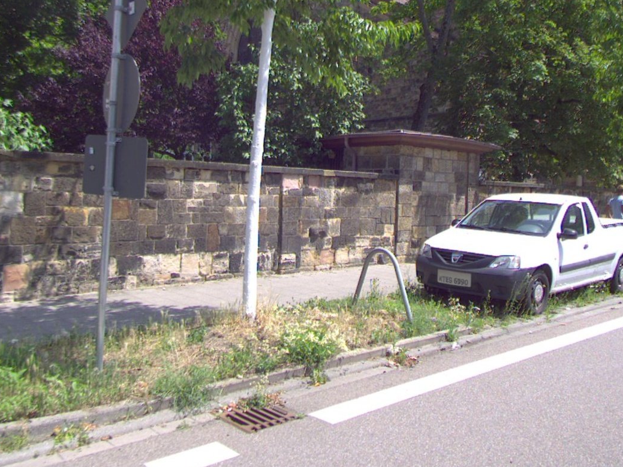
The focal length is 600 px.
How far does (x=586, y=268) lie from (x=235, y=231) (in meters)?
5.27

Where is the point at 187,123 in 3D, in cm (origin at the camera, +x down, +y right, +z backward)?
(-238, -280, -1318)

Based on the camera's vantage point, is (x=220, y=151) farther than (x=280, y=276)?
Yes

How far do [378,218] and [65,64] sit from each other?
27.9 ft

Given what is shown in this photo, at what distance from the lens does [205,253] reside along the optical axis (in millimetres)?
9189

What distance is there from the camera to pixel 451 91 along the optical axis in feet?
74.3

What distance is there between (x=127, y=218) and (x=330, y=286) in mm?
3052

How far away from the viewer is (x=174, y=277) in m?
8.91

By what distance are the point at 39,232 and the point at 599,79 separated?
15.1 m

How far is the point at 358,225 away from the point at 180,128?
446 centimetres

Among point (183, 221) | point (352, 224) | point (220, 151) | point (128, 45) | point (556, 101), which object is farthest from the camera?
point (556, 101)

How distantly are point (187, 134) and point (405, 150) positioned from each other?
188 inches

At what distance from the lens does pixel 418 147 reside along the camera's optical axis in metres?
12.6

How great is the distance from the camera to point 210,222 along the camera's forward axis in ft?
30.2

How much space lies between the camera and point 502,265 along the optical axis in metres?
7.65

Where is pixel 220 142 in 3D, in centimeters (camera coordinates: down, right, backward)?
(-190, -196, -1273)

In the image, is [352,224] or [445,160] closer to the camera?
[352,224]

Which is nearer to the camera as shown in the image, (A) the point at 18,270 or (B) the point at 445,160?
(A) the point at 18,270

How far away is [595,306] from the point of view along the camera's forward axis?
8.64m

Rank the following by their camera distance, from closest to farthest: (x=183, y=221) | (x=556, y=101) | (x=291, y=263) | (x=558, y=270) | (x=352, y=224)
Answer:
1. (x=558, y=270)
2. (x=183, y=221)
3. (x=291, y=263)
4. (x=352, y=224)
5. (x=556, y=101)

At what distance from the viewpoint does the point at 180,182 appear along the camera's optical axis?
8.79 meters

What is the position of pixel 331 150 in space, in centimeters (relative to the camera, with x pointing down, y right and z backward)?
(-184, 45, -1361)

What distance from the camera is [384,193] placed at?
11968 millimetres
